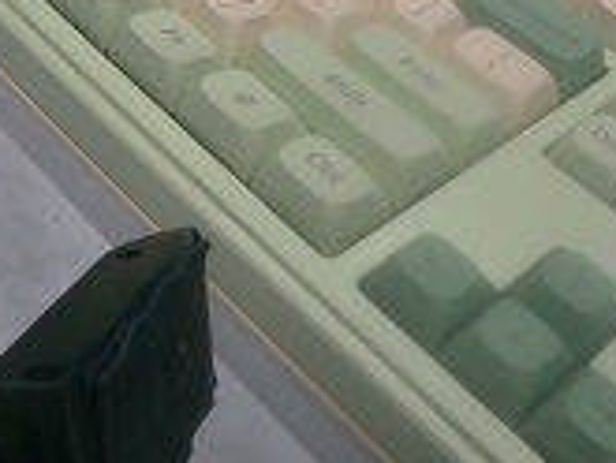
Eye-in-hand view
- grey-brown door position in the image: Not found.
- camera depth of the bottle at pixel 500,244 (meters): Not in frame.
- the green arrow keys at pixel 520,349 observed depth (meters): 0.13
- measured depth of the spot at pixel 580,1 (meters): 0.20
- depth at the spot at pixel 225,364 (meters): 0.16
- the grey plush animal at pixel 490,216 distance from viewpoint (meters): Not in the image.
